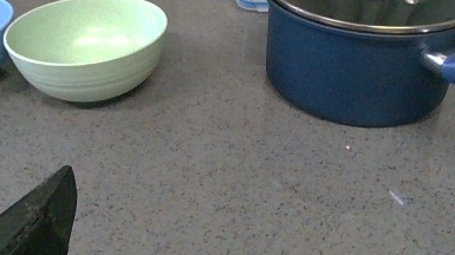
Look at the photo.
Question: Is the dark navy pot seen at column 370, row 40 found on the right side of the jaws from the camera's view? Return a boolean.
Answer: True

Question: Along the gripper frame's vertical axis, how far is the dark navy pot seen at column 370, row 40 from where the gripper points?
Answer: 7.0 cm down

